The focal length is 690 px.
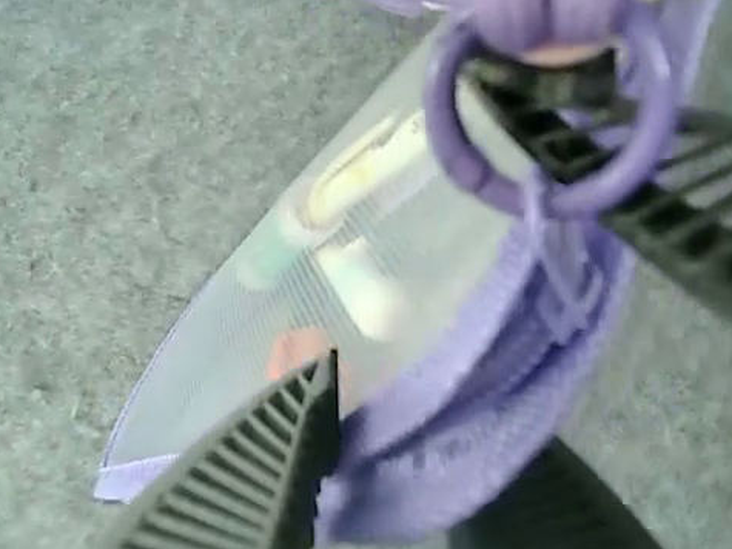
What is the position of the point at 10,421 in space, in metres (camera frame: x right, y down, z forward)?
(-0.149, 0.061, 0.302)

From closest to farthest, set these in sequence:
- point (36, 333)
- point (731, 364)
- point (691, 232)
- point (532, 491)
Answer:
point (691, 232) < point (532, 491) < point (731, 364) < point (36, 333)

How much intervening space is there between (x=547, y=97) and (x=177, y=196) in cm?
25.7

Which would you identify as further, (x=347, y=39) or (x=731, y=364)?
(x=347, y=39)

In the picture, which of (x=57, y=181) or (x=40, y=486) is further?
(x=57, y=181)

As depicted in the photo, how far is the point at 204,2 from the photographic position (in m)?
0.330

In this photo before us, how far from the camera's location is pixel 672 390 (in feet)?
0.912

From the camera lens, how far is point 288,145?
313mm

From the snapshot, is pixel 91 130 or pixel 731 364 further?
pixel 91 130

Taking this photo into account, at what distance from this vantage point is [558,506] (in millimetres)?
88

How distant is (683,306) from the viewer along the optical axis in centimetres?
28.3

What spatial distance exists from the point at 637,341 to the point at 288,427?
0.215 m

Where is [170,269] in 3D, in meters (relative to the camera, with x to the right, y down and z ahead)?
(-0.085, -0.002, 0.308)

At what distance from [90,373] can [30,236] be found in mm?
69

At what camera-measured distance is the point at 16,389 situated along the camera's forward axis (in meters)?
0.304

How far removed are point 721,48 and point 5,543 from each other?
14.49 inches

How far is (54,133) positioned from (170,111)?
54 mm

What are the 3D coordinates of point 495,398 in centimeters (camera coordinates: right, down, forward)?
(1.9, 1.8, 10.2)

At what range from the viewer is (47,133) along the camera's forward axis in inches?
12.81

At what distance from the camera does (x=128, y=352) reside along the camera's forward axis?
0.302 m

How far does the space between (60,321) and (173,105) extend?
107 mm

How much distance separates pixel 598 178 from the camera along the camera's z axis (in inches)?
2.80

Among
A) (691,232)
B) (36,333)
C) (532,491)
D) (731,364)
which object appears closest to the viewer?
(691,232)
